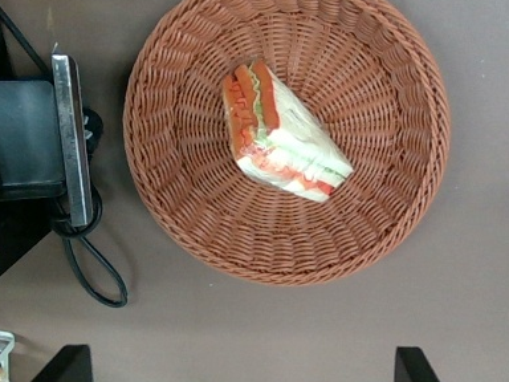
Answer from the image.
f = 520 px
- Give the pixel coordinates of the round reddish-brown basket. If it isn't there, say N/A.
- x=387, y=208
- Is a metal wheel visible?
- no
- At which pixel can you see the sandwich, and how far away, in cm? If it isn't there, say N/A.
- x=279, y=137, 38cm
